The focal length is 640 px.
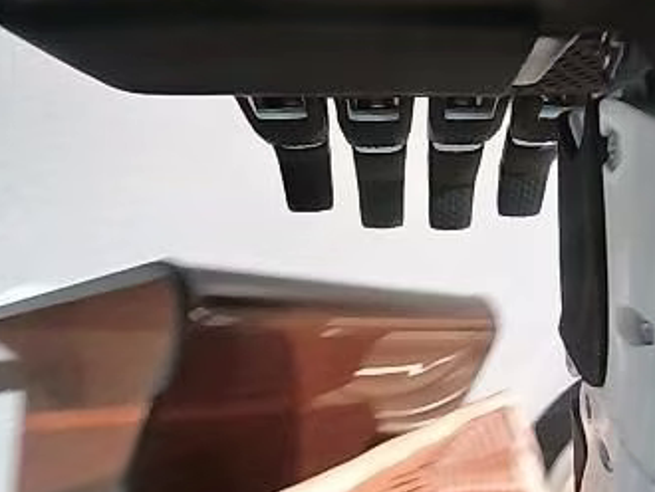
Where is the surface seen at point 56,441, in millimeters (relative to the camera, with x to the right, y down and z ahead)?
(-228, 169, 587)

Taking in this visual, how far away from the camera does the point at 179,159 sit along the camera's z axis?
744 mm

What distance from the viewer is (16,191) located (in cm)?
62.4

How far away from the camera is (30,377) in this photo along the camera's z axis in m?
0.59

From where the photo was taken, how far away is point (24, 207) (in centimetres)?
62.4

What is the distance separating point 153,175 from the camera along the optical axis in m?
0.72

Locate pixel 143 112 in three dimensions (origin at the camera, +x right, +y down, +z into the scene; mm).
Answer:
(-192, -143, 733)

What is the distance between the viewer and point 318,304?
362 millimetres

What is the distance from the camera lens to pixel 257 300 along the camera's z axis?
33.8 centimetres

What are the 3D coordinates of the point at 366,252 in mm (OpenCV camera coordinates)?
(55, 11, 897)

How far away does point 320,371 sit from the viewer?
1.265 feet

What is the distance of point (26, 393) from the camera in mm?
582

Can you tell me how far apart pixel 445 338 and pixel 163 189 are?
15.78 inches

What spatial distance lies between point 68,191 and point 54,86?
0.351 feet
